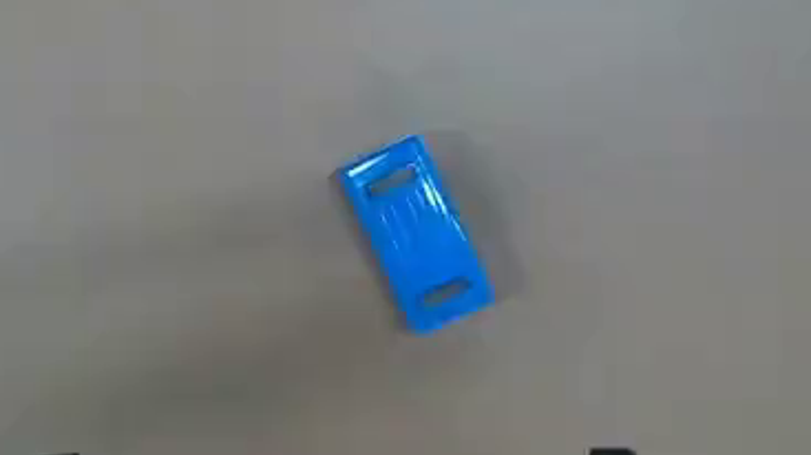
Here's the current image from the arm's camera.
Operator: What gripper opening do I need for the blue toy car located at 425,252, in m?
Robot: 0.051
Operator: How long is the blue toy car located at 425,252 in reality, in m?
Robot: 0.107
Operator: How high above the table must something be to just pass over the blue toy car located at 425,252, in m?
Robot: 0.035
